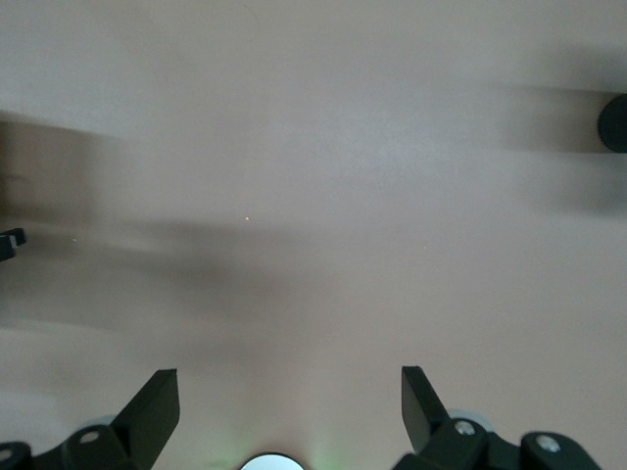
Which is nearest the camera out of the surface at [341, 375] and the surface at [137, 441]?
surface at [137, 441]
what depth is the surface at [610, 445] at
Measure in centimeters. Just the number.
71.1
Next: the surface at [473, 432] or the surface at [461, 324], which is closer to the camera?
surface at [473, 432]
